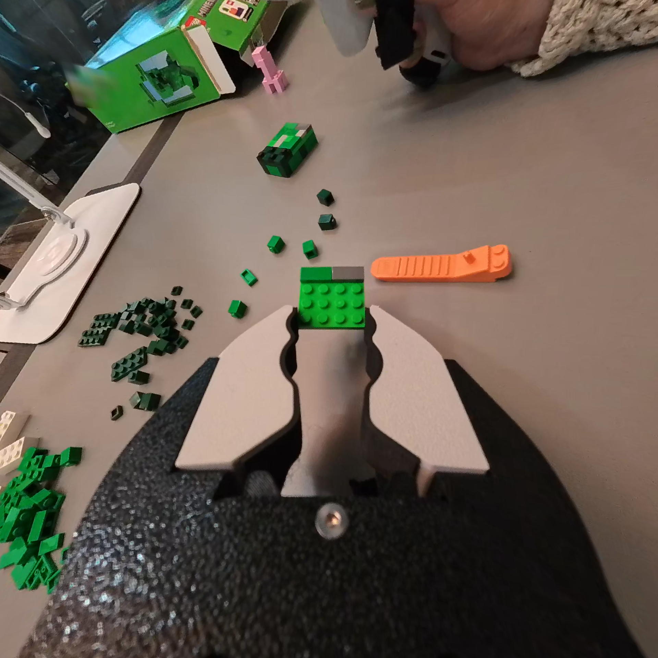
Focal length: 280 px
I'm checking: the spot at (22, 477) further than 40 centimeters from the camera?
No
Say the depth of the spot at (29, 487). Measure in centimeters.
18.9 centimeters
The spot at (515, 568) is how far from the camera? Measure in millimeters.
44 millimeters
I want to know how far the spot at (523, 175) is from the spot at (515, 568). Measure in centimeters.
20.2 centimeters
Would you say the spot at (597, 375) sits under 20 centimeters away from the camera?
Yes
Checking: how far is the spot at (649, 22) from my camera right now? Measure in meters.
0.161 meters
